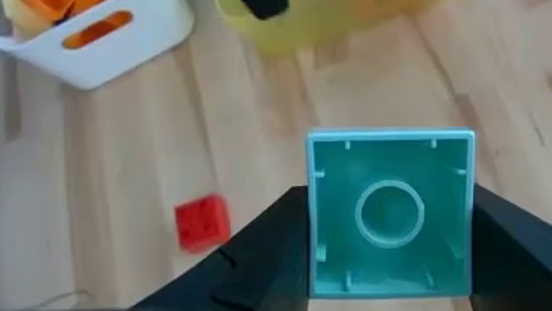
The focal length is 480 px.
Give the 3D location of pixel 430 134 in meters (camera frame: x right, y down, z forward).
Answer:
(0.028, -0.004, 0.086)

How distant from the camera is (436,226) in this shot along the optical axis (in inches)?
3.52

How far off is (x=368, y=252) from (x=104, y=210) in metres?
0.343

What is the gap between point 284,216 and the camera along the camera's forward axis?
0.089 m

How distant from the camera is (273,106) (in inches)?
15.28

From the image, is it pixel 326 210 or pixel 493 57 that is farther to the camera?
pixel 493 57

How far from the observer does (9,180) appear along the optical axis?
440 millimetres

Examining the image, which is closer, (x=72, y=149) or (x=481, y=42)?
(x=481, y=42)

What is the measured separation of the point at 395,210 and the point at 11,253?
15.69 inches

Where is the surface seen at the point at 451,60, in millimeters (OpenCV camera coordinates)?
(134, -73, 355)

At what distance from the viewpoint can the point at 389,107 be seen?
0.357m

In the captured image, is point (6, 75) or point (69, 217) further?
point (6, 75)

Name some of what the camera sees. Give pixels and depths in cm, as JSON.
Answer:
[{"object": "small teal plastic block", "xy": [392, 215], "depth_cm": 9.1}]

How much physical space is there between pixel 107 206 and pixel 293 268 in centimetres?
34.7

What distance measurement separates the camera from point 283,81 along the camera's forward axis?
1.292 feet

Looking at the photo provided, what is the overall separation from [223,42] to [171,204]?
5.69 inches

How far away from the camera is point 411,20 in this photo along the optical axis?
1.238 ft

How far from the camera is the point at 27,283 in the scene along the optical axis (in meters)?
0.399
